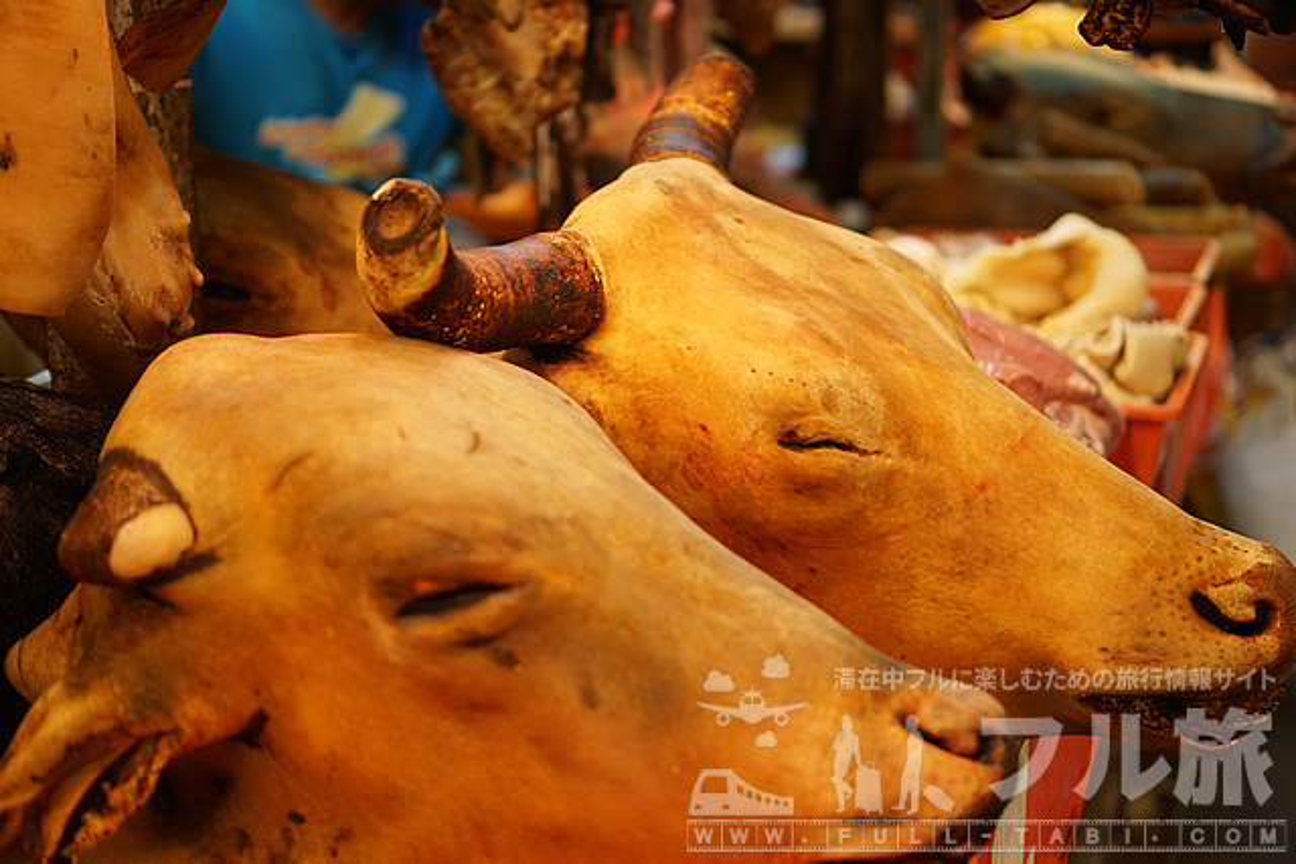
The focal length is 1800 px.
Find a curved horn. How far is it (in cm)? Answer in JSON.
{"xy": [472, 278], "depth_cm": 84.7}
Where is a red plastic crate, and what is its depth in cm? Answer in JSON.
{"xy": [1201, 377], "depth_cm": 179.1}
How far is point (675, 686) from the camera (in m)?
0.755
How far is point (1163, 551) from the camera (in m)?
0.896
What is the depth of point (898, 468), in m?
0.883
